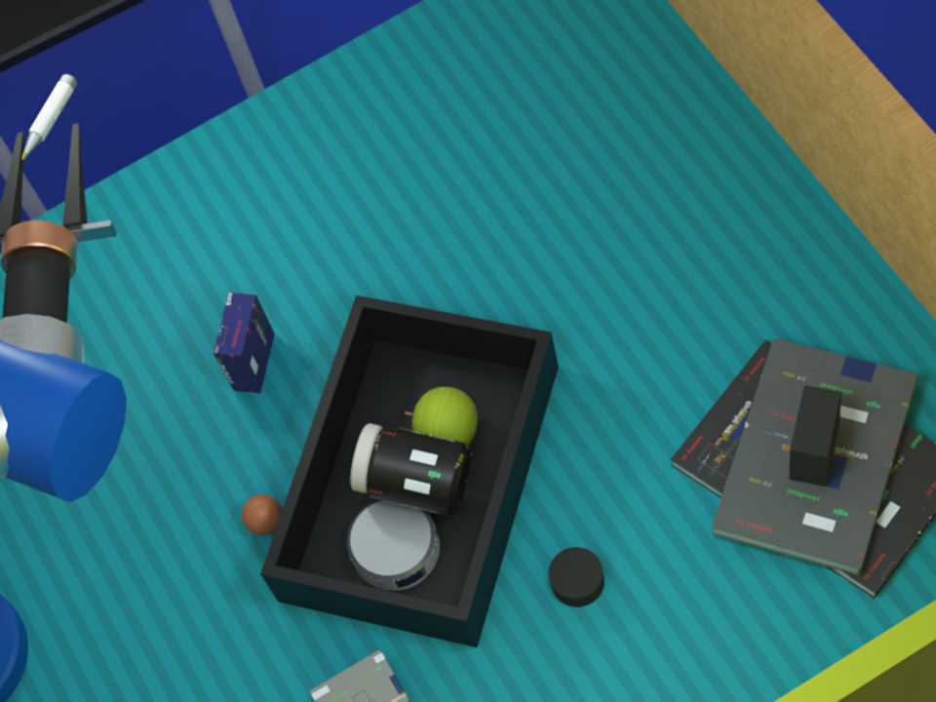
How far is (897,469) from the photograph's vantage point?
1.875 metres

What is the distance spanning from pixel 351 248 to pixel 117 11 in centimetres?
84.1

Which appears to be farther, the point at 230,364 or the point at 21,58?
the point at 21,58

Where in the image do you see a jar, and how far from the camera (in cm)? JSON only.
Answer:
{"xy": [410, 468], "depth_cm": 185.3}

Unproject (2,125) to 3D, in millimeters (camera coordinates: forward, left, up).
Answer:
(3244, 755, 366)

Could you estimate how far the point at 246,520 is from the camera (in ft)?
6.308

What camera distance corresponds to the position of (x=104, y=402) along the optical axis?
160.5 centimetres

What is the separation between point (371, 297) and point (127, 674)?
17.83 inches

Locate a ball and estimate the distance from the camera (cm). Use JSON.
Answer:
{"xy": [261, 514], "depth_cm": 191.6}

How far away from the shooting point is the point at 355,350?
1.965 metres

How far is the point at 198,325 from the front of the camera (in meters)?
2.067

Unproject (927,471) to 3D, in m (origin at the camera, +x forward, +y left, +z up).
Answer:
(1.870, -0.430, -0.113)

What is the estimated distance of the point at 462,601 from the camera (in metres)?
1.809

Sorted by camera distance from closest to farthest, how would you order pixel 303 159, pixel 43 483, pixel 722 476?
pixel 43 483 → pixel 722 476 → pixel 303 159

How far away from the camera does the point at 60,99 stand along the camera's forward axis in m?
1.796

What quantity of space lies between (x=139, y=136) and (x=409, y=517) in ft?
4.833

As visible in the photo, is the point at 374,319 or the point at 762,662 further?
the point at 374,319

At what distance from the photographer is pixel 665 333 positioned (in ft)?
6.526

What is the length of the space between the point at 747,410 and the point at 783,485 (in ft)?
0.306
